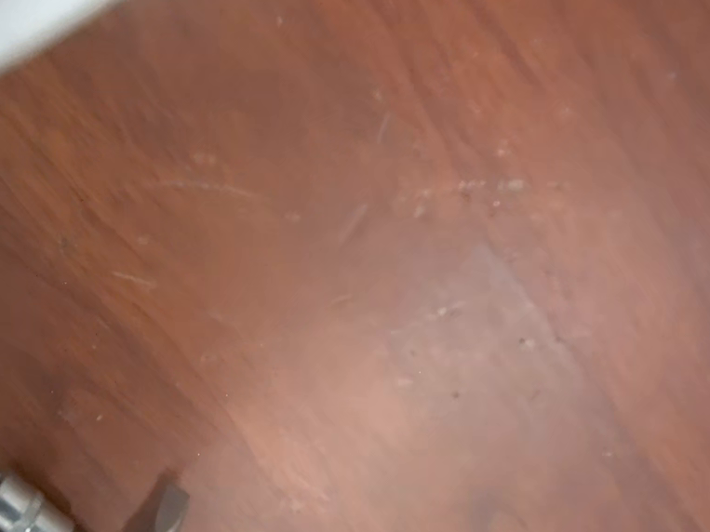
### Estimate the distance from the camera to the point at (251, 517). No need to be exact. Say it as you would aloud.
thirteen centimetres

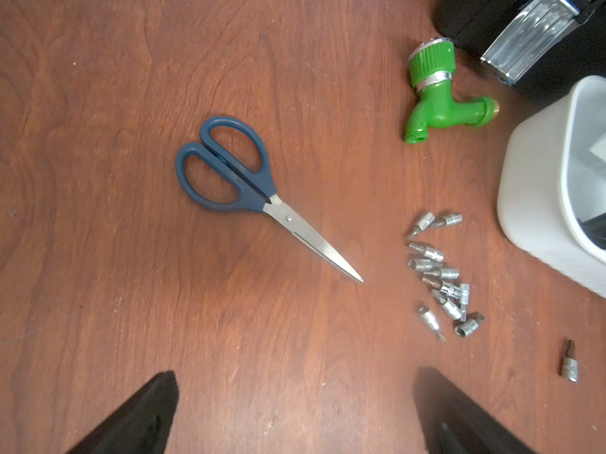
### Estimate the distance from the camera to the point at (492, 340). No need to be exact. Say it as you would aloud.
twenty-five centimetres

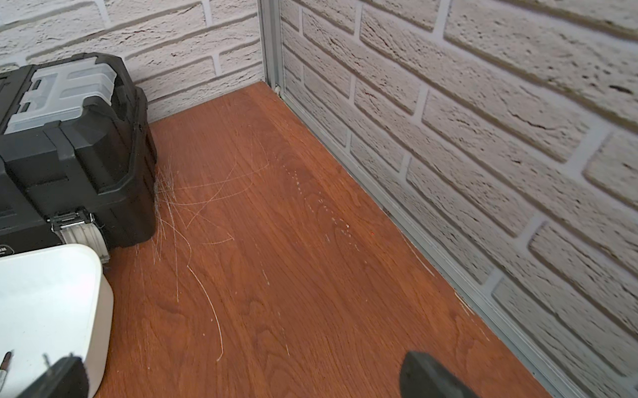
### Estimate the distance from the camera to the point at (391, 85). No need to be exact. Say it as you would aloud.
forty-two centimetres

